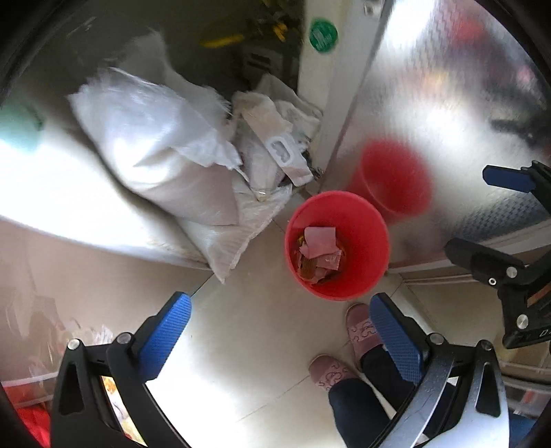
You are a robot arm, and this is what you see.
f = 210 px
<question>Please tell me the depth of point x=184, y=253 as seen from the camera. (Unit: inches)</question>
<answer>I'd estimate 14.7 inches.</answer>
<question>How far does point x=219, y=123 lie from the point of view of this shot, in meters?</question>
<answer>Roughly 0.257 meters.</answer>
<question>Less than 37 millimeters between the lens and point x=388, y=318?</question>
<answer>no</answer>
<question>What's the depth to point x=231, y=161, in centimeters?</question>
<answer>That's 27.5 centimeters.</answer>
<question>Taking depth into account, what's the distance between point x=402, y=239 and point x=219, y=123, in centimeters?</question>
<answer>approx 42.8 centimeters</answer>
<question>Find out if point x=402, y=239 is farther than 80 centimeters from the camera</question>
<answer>no</answer>
